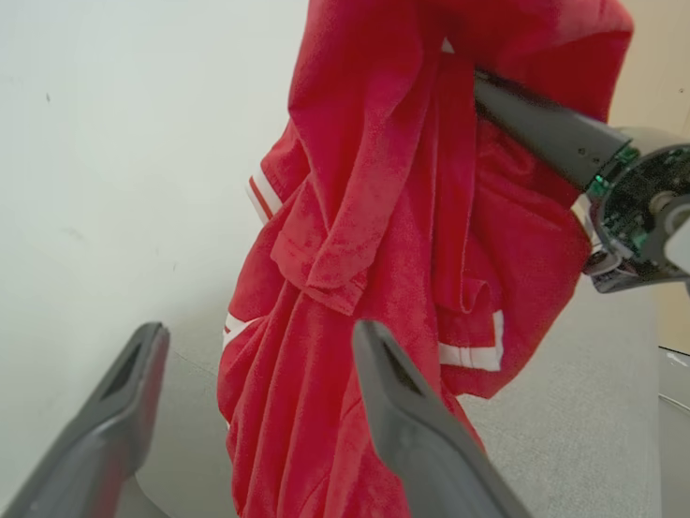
Looking through the camera, the clothing at (x=389, y=186) is about 163 mm away.
The scene depth at the seat at (x=585, y=437) is 470 mm.
Looking at the surface at (x=578, y=24) and the surface at (x=66, y=40), the one further back is the surface at (x=66, y=40).
